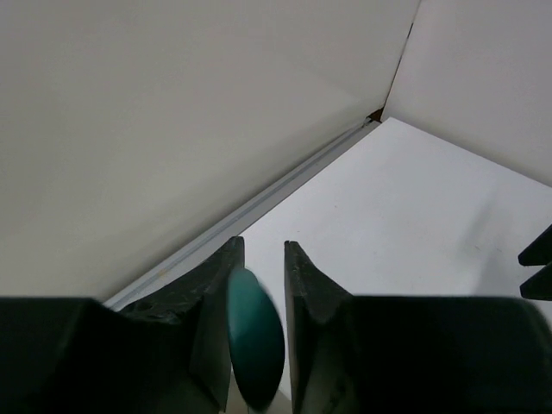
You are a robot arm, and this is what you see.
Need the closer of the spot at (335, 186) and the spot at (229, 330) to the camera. The spot at (229, 330)
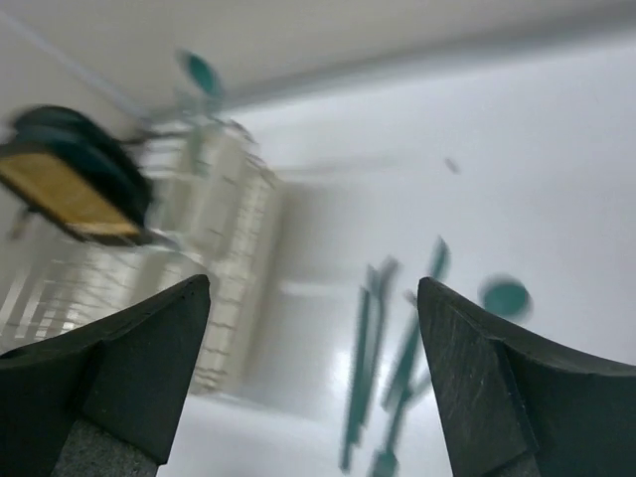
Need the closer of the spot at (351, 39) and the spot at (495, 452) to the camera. The spot at (495, 452)
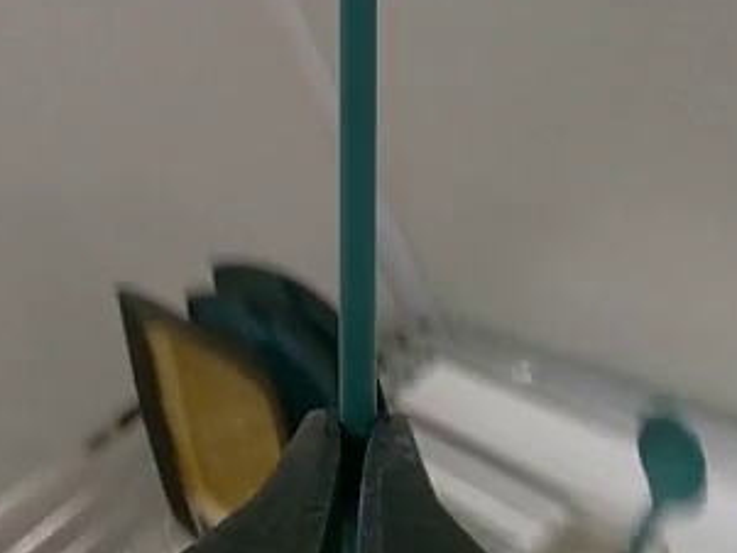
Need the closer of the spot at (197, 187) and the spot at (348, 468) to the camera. The spot at (348, 468)
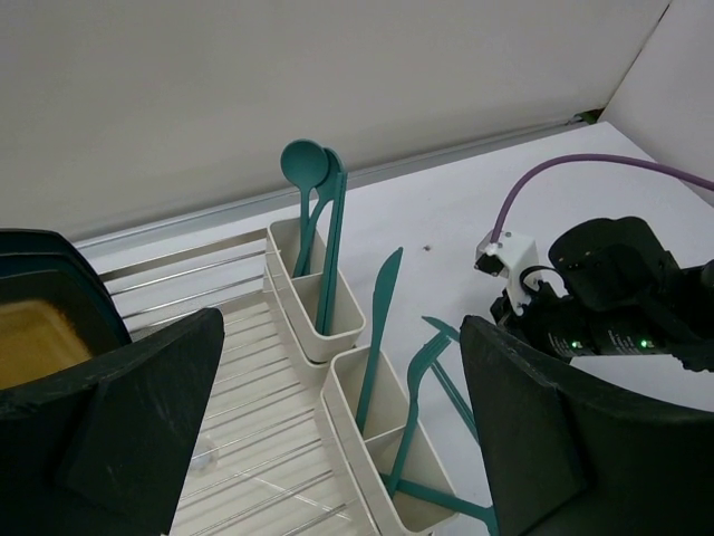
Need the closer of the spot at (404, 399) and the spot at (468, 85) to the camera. The spot at (404, 399)
